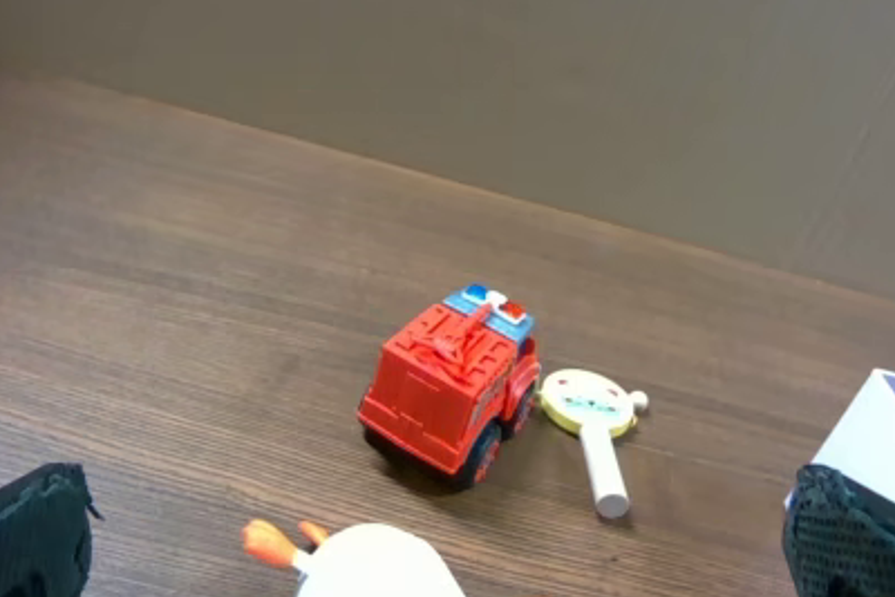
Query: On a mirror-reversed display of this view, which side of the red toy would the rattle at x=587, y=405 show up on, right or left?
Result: left
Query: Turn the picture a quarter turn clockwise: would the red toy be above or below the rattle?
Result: above
